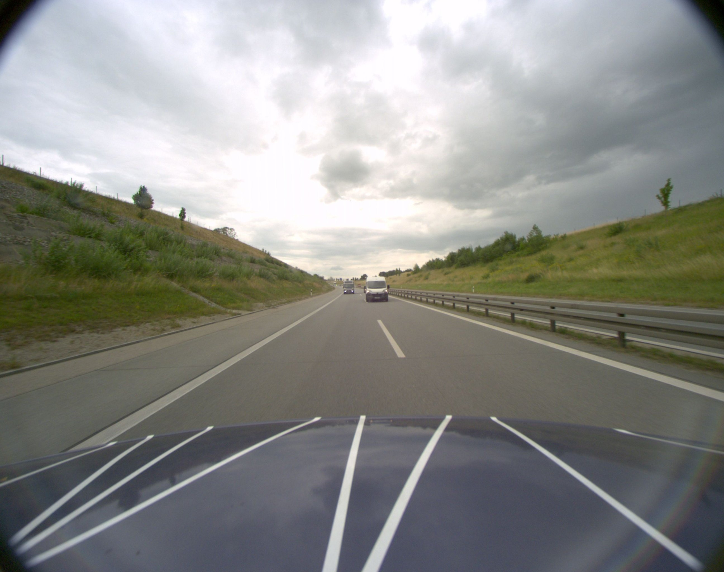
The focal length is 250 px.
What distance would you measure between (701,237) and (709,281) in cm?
902

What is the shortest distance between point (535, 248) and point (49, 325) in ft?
203

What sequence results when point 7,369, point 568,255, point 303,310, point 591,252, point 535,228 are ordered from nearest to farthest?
point 7,369 → point 303,310 → point 591,252 → point 568,255 → point 535,228

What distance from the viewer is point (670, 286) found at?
18347 millimetres

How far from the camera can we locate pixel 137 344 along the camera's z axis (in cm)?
792

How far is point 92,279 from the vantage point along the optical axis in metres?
11.5

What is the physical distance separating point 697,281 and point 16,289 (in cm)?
3517

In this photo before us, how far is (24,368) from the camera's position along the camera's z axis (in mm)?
5443

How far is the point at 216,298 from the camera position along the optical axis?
17.1m

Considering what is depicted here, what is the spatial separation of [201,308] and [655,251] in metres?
38.3

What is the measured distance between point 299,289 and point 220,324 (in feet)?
101

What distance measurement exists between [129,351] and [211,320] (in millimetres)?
5503

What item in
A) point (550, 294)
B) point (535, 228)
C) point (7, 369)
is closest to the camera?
point (7, 369)

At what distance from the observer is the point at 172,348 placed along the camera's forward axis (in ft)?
24.9

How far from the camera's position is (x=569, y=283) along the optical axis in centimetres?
2771

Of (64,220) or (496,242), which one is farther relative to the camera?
(496,242)

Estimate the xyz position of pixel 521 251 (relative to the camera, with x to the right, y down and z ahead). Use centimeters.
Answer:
(3648, -871, 5889)

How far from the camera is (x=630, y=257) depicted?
26.5 m

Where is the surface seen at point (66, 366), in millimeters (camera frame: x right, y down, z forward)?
(-6848, 1796, 5868)

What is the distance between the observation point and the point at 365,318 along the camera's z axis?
42.2ft

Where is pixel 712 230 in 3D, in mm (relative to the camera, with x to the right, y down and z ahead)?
(32655, -5467, 23750)

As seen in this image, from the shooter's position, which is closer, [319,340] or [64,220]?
[319,340]

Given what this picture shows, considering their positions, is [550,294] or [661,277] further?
[550,294]
